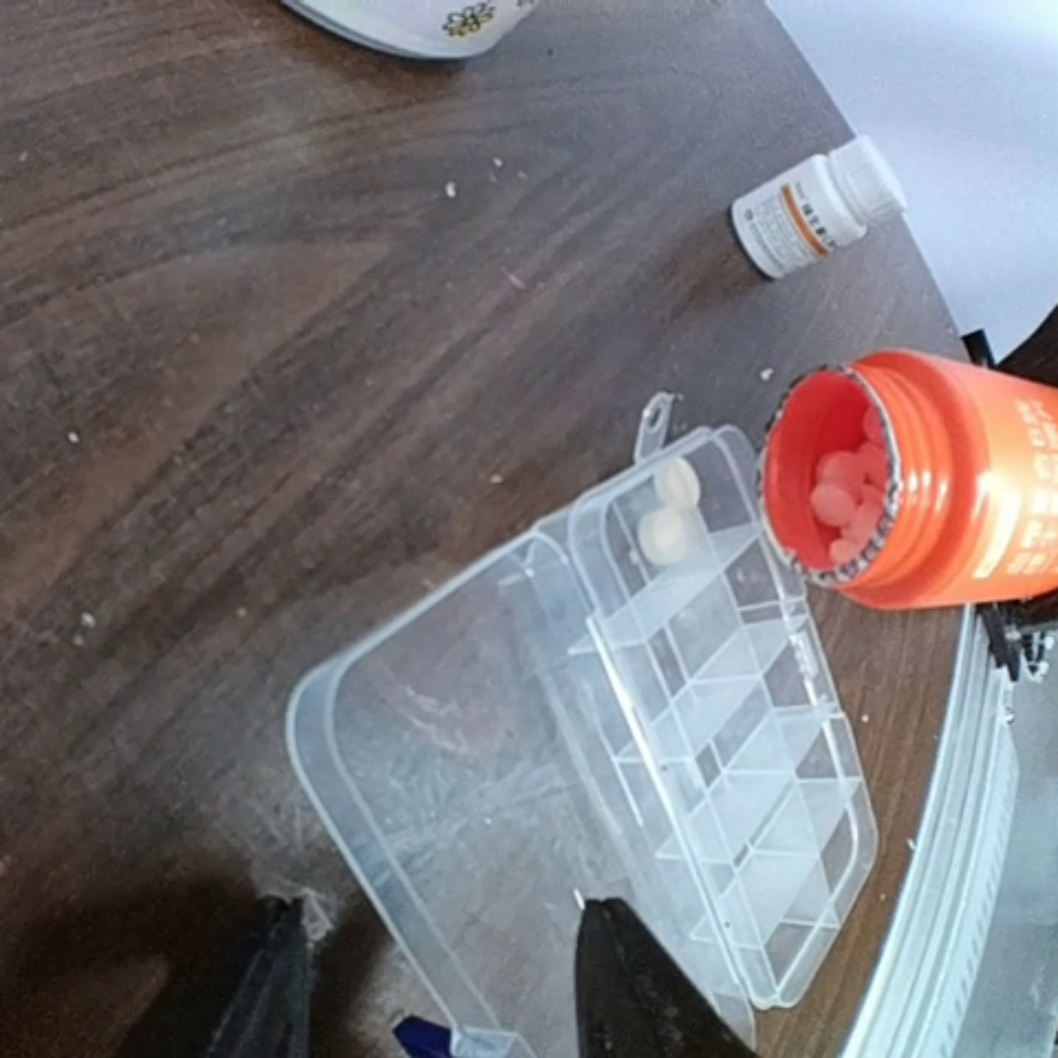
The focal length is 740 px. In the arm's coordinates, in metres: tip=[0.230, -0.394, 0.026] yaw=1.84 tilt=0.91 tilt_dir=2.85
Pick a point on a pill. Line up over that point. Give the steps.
Pill: at (664, 534)
Where the gripper would land: (378, 916)
Gap right in the image: about 0.064 m
Gap up in the image: about 0.074 m
Image right, in the arm's axes = (cos(yaw), sin(yaw)) = (cos(1.84), sin(1.84)) = (-0.266, 0.964)
Image up, in the arm's axes = (-sin(yaw), cos(yaw)) = (-0.964, -0.266)
Move = gap right * image right + gap up * image up = 0.064 * (-0.266, 0.964) + 0.074 * (-0.964, -0.266) = (-0.088, 0.042) m
Target = tip + move = (0.230, -0.394) + (-0.088, 0.042) = (0.142, -0.352) m
Length of the move = sqrt((-0.088)^2 + 0.042^2) = 0.098 m
Already lined up (within 0.02 m)? 0.098 >= 0.02, so no
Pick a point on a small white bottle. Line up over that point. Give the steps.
Small white bottle: at (816, 208)
Where the gripper would land: (378, 916)
Gap right in the image: about 0.135 m
Gap up in the image: about 0.194 m
Image right, in the arm's axes = (cos(yaw), sin(yaw)) = (cos(1.84), sin(1.84)) = (-0.266, 0.964)
Image up, in the arm's axes = (-sin(yaw), cos(yaw)) = (-0.964, -0.266)
Move = gap right * image right + gap up * image up = 0.135 * (-0.266, 0.964) + 0.194 * (-0.964, -0.266) = (-0.223, 0.079) m
Target = tip + move = (0.230, -0.394) + (-0.223, 0.079) = (0.007, -0.315) m
Length of the move = sqrt((-0.223)^2 + 0.079^2) = 0.237 m
Already lined up (within 0.02 m)? 0.237 >= 0.02, so no
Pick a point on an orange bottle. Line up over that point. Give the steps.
Orange bottle: at (1001, 505)
Where the gripper would land: (378, 916)
Gap right in the image: about 0.084 m
Gap up in the image: about 0.065 m
Image right, in the arm's axes = (cos(yaw), sin(yaw)) = (cos(1.84), sin(1.84)) = (-0.266, 0.964)
Image up, in the arm's axes = (-sin(yaw), cos(yaw)) = (-0.964, -0.266)
Move = gap right * image right + gap up * image up = 0.084 * (-0.266, 0.964) + 0.065 * (-0.964, -0.266) = (-0.085, 0.064) m
Target = tip + move = (0.230, -0.394) + (-0.085, 0.064) = (0.145, -0.330) m
Length of the move = sqrt((-0.085)^2 + 0.064^2) = 0.106 m
Already lined up (within 0.02 m)? 0.106 >= 0.02, so no
